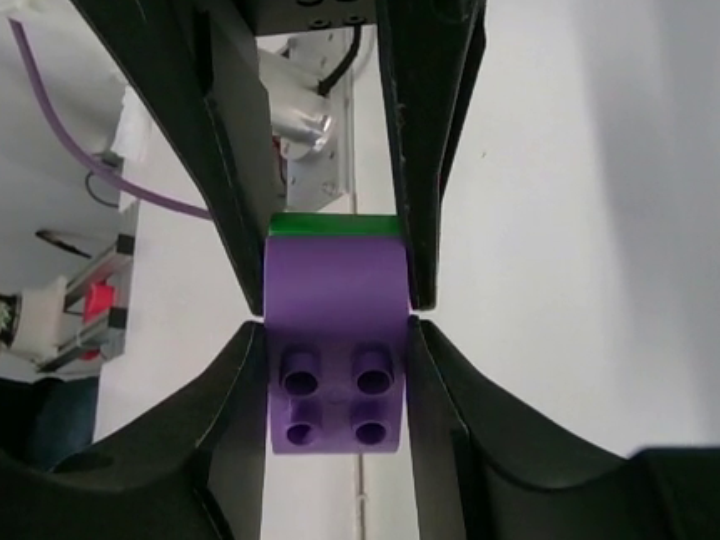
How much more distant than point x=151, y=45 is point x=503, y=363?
Something like 255 mm.
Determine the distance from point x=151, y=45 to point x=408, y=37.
The distance is about 48 mm.
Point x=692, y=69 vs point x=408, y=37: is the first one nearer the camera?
no
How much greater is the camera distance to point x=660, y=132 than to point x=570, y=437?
Around 237 mm, I think.
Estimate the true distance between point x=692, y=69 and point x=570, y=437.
It's about 290 mm.
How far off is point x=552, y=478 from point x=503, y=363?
Best guess: 320 mm.
